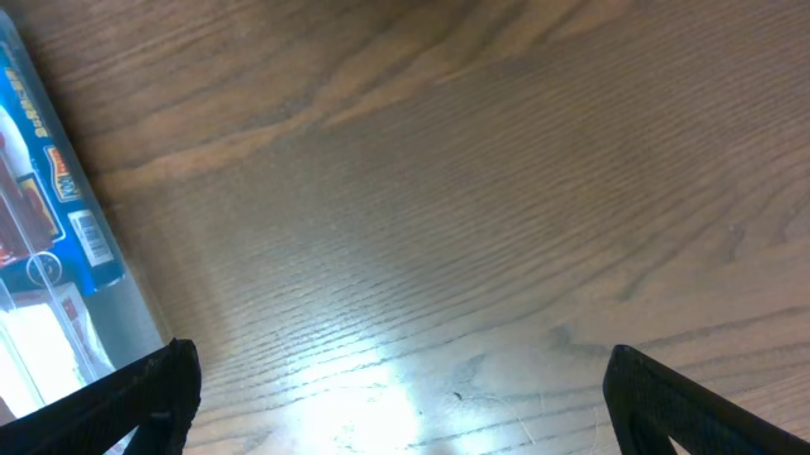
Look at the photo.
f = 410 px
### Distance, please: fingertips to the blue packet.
about 9.7 in

